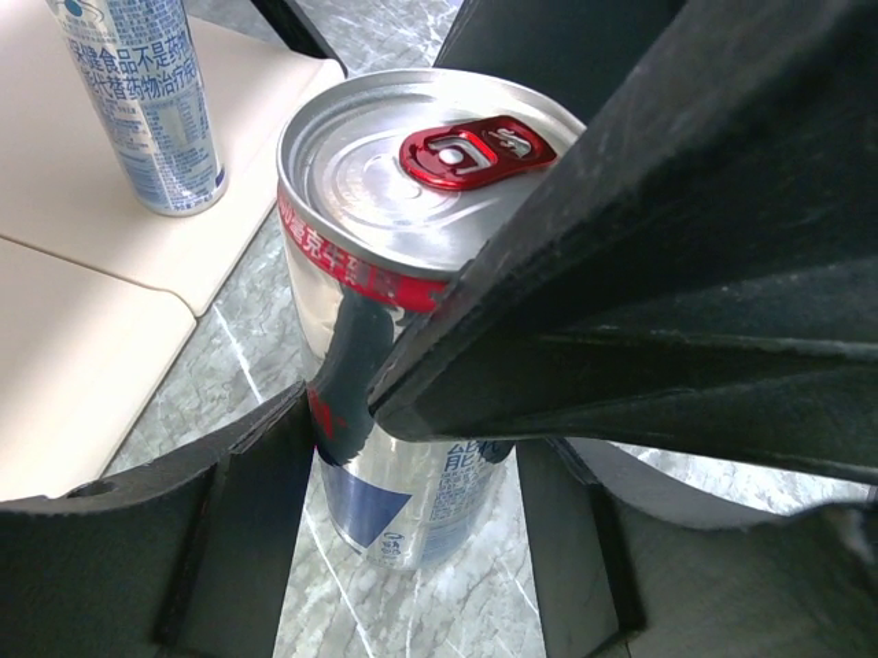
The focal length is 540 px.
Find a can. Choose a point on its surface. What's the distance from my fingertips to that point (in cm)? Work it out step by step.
Where the fingertips would meet: pixel (415, 396), depth ≈ 14.9 cm
Can: pixel (132, 51), depth ≈ 23.1 cm
Ahead = object depth - fingertip depth = 23.1 - 14.9 = 8.2 cm
Right of the fingertips ≈ -12.7 cm
Down from the fingertips ≈ -14.0 cm
Straight-line distance = sqrt(ahead^2 + right^2 + down^2) = sqrt(8.2^2 + (-12.7)^2 + (-14.0)^2) = 20.6 cm
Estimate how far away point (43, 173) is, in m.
0.309
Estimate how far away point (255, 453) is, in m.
0.100
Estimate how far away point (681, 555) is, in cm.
4.8
